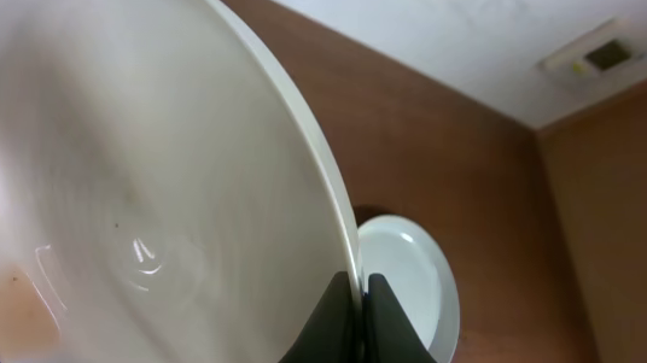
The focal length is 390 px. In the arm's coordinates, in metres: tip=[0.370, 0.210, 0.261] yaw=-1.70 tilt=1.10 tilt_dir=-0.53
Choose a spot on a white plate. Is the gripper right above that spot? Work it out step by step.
White plate: at (402, 255)
Where the gripper would land: (293, 307)
Error right in the picture ≈ 0.270 m
Error up in the picture ≈ 0.113 m
Picture right, in the arm's axes = (cos(yaw), sin(yaw)) = (cos(-1.70), sin(-1.70)) = (-0.129, -0.992)
Picture up, in the arm's axes = (-sin(yaw), cos(yaw)) = (0.992, -0.129)
Move = error right * picture right + error up * picture up = 0.270 * (-0.129, -0.992) + 0.113 * (0.992, -0.129) = (0.077, -0.282) m
New position = tip + move = (0.370, 0.210) + (0.077, -0.282) = (0.447, -0.072) m
Distance to move = sqrt(0.077^2 + (-0.282)^2) = 0.292 m
Lined up (within 0.02 m)? 0.292 >= 0.02, so no
